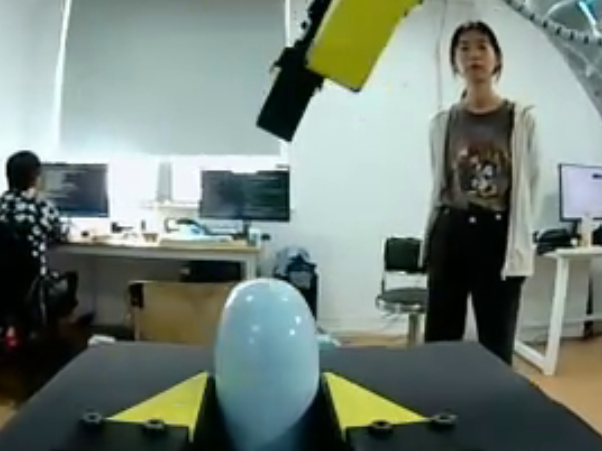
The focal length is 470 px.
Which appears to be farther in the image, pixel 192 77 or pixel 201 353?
pixel 192 77

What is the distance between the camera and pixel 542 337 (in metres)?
2.88

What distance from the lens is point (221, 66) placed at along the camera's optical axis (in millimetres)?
2906

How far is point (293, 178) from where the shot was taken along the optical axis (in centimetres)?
297.8

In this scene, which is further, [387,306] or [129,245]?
[129,245]

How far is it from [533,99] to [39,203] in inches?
123.08

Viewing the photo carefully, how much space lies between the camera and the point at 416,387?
0.62m

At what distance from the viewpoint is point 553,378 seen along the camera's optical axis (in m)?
2.26

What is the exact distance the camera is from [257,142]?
9.677ft

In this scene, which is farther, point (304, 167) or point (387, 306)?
point (304, 167)

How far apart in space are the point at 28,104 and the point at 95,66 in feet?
1.83

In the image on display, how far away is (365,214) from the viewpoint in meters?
3.02

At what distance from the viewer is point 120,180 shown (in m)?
2.88

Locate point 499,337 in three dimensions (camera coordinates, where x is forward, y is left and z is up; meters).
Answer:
(1.479, -0.677, -0.384)

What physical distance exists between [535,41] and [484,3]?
462 millimetres

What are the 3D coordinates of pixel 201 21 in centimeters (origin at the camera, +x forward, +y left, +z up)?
(288.0, 65.0, 135.3)

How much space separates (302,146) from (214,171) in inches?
22.80
